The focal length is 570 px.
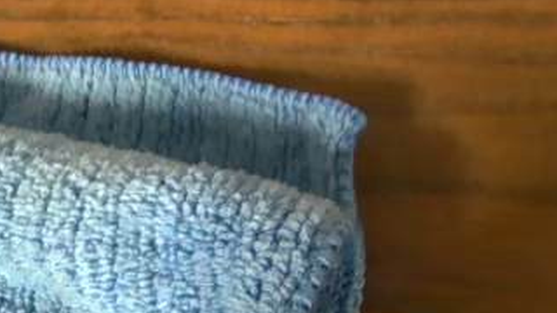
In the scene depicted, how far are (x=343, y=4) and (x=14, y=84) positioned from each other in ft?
0.286

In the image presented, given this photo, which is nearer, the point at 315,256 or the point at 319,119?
the point at 315,256

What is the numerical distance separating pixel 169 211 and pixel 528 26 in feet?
0.267

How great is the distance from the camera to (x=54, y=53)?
0.488 ft

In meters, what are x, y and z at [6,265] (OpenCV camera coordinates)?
(-0.062, 0.025, 0.126)

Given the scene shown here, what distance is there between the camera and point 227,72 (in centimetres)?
13.5

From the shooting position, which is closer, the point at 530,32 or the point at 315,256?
the point at 315,256

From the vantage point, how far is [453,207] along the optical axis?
4.61 inches

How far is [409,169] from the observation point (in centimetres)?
12.1

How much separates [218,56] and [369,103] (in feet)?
0.125

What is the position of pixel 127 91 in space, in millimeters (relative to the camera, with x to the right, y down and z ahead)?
(-37, -16, 138)

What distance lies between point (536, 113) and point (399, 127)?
0.027 meters

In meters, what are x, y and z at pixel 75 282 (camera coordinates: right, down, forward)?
(-0.043, 0.027, 0.118)

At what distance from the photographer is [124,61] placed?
140 mm

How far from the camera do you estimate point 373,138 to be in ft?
0.405

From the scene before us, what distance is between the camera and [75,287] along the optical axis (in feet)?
0.390

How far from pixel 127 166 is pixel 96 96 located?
0.107 ft

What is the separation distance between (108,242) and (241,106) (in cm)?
4.2

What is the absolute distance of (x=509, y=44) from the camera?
119 mm

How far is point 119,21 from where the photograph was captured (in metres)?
0.145

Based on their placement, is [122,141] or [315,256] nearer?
[315,256]
